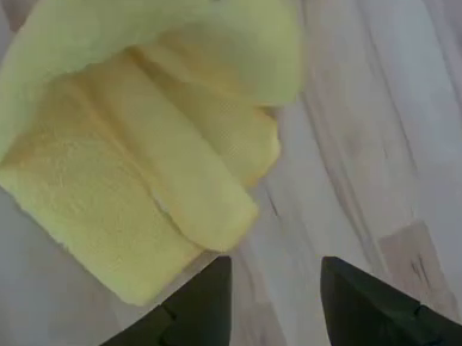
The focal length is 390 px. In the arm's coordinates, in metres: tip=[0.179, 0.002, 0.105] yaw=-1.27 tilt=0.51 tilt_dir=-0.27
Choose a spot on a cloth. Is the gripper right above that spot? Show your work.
Cloth: pixel (137, 142)
Spot straight below the gripper: (203, 248)
Error right in the picture ≈ -0.036 m
Error up in the picture ≈ 0.057 m
Picture right, in the arm's axes = (cos(yaw), sin(yaw)) = (cos(-1.27), sin(-1.27)) = (0.296, -0.955)
Picture up, in the arm's axes = (-sin(yaw), cos(yaw)) = (0.955, 0.296)
Move = error right · picture right + error up · picture up = -0.036 · (0.296, -0.955) + 0.057 · (0.955, 0.296) = (0.044, 0.051) m
Goal = tip + move = (0.179, 0.002) + (0.044, 0.051) = (0.223, 0.053) m
Distance to move = √(0.044² + 0.051²) = 0.067 m
Lined up (within 0.02 m)? 0.067 ≥ 0.02, so no
